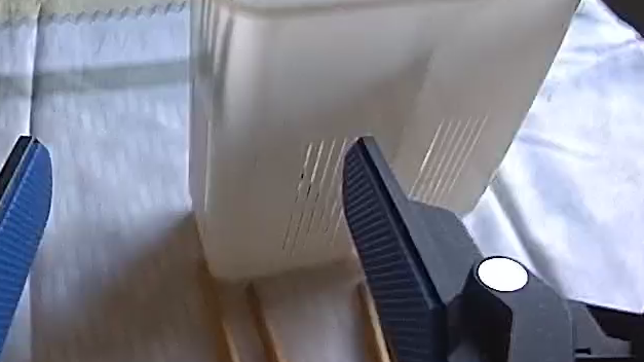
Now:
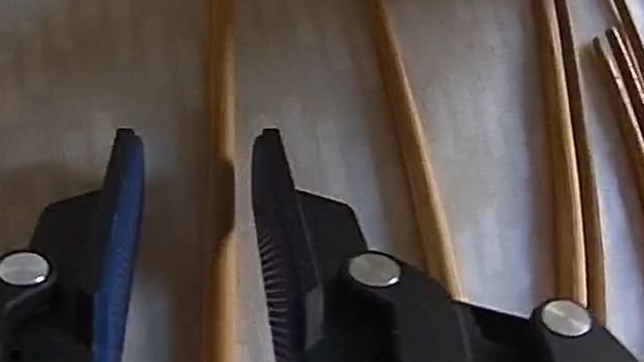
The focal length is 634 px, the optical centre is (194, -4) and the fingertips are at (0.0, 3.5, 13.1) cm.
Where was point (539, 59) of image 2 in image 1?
[364, 325]
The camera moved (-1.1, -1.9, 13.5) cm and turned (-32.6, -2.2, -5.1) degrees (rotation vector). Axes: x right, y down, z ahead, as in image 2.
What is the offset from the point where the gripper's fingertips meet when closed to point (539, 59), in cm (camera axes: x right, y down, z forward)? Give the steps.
Match in image 1: (364, 325)
Lens distortion: too large to triangulate
Depth by eye ≈ 14.6 cm
Right of the camera ≈ 8.9 cm
Down from the camera ≈ 1.6 cm
From the fingertips = (right, down, depth) - fingertips = (8.9, 1.6, 14.6) - (0.0, 3.5, 13.1) = (8.9, -1.9, 1.5) cm
Between the fingers? no
